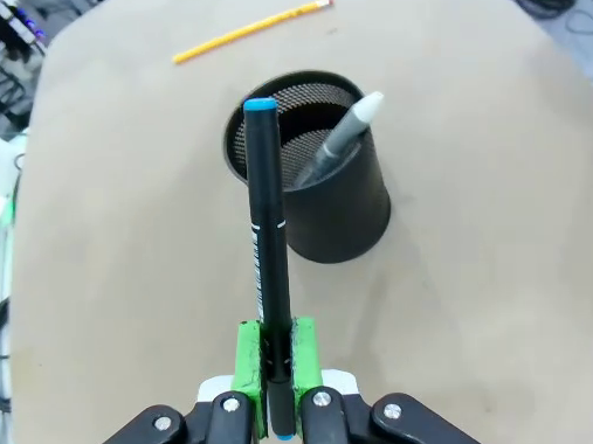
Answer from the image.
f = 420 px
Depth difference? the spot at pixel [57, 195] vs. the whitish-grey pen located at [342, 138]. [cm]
around 20.2 centimeters

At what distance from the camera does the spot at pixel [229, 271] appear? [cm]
around 30.5 centimeters

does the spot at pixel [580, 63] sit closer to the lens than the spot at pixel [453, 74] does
nope

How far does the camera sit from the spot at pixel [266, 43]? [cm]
around 41.0 centimeters

